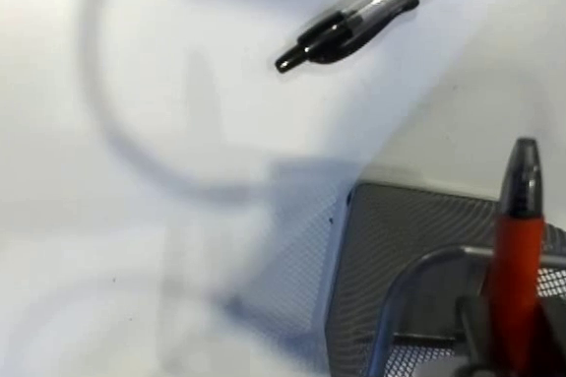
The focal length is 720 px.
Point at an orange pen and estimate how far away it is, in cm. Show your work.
Pixel: (516, 266)
Opposite edges: (493, 252), (540, 258)
Size in the image = sqrt((540 - 493)^2 + (258 - 252)^2) = 47 px
True size ≈ 1.0 cm
Depth = focal length * true size / size in the image = 720 * 1.0 / 47 = 15.3 cm
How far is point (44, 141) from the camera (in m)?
0.25
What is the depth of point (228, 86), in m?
0.26
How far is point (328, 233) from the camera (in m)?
0.29
